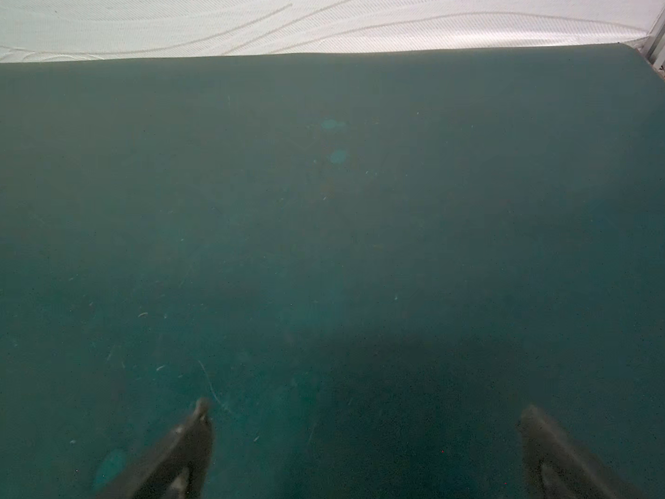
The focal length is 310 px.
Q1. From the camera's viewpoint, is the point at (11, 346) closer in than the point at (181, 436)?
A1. no

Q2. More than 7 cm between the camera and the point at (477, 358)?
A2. yes

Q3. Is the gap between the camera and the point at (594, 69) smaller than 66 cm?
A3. yes

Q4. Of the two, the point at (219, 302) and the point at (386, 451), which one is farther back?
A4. point at (219, 302)

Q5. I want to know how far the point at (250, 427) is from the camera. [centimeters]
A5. 15.3

